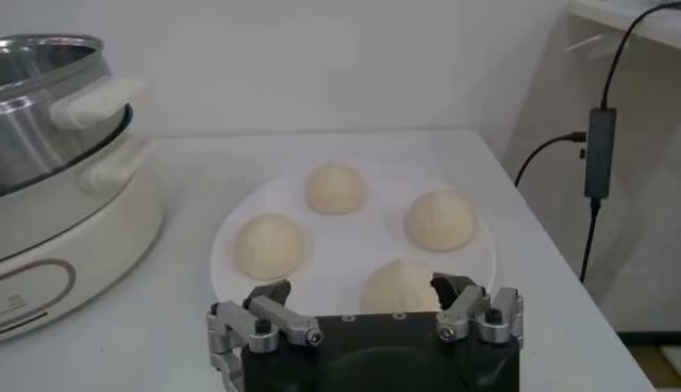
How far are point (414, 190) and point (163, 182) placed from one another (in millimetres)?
397

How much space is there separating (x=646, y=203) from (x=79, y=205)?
905 mm

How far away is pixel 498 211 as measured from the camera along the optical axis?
47.1 cm

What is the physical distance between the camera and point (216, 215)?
48.7 cm

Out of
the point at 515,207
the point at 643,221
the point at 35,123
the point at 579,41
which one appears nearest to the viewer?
the point at 35,123

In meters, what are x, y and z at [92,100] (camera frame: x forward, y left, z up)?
(0.305, 0.221, 0.089)

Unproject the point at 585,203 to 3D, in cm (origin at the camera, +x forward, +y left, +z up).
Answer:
(68.8, -48.0, -0.3)

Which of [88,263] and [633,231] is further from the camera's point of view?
[633,231]

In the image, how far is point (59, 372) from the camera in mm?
307

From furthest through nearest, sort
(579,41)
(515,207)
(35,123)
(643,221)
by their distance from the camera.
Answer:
1. (643,221)
2. (579,41)
3. (515,207)
4. (35,123)

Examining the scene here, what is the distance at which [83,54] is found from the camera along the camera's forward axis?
1.302 ft

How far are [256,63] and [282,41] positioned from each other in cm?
6.1

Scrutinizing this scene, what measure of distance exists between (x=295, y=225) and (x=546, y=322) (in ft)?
0.941

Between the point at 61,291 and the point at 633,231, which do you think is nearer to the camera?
the point at 61,291

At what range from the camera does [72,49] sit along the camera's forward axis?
409 millimetres

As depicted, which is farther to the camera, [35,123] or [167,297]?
[167,297]

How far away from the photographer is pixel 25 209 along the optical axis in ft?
0.976

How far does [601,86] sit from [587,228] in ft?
0.947

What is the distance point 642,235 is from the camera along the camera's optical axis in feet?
2.360

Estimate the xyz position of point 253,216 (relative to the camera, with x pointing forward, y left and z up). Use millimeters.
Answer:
(453, 116, -18)

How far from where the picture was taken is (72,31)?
58.1 centimetres

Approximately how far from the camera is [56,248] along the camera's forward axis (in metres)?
0.329

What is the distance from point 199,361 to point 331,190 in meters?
0.262
